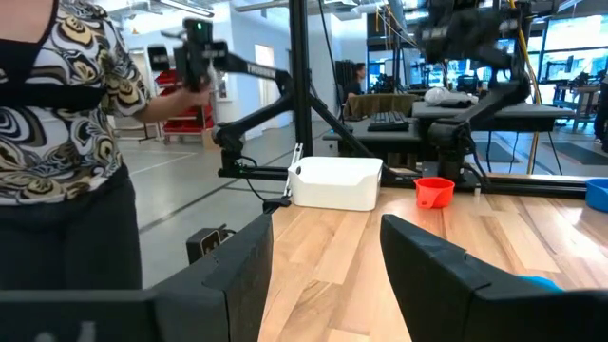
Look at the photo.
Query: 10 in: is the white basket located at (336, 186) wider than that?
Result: no
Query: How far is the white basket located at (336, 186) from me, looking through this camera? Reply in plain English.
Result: About 24.8 in from the camera.
